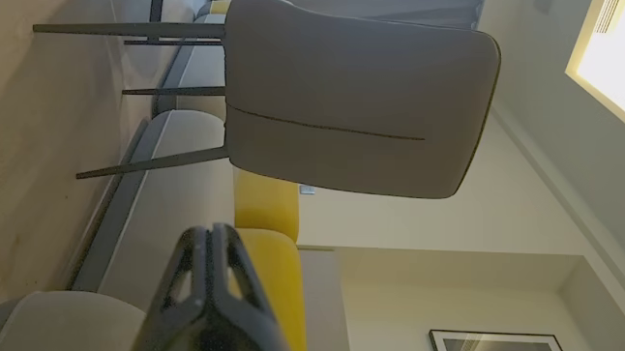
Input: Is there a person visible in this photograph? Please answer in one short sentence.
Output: No, there is no person visible.
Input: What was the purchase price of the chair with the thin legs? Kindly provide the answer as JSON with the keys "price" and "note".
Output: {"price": null, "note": "The purchase price cannot be determined from the photograph."}
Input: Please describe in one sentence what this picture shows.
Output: The picture, which appears rotated sideways, shows an indoor seating area with a chair with a dark back and thin legs, grey and yellow upholstered seating, a framed picture on a pale wall, and part of a dark gripper in the foreground.
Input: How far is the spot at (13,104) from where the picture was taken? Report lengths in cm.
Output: 82 centimeters
